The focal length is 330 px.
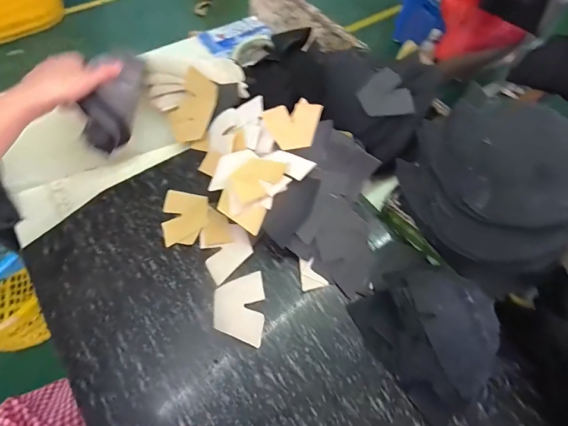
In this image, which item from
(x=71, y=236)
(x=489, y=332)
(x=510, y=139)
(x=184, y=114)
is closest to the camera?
(x=489, y=332)

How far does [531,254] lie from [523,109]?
0.562 ft

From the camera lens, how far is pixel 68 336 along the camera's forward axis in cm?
37.0

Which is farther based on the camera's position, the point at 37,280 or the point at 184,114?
the point at 184,114

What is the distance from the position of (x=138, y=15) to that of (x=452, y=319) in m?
2.277

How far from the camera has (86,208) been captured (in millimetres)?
449

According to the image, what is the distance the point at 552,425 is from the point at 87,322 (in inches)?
19.05

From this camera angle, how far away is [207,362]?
0.363m

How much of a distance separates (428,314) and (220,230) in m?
0.253

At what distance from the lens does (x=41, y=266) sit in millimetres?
406

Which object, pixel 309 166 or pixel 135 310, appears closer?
pixel 135 310

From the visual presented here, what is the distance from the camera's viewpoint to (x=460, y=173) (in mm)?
388

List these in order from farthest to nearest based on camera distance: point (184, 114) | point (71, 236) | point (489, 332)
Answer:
point (184, 114) > point (71, 236) > point (489, 332)

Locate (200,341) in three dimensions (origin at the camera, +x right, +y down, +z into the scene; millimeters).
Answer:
(-89, 137, 371)

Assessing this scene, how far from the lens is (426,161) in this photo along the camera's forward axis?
1.357 ft

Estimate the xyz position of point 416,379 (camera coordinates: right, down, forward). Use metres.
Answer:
(0.130, 0.162, 0.334)

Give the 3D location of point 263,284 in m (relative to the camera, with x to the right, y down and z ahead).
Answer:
(-0.024, 0.083, 0.403)

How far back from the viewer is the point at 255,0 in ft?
2.098

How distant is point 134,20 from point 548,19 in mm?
2074

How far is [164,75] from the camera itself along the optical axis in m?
0.519

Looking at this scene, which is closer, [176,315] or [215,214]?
[176,315]

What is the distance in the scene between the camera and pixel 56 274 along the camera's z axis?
40.2 centimetres

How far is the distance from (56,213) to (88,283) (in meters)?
0.126
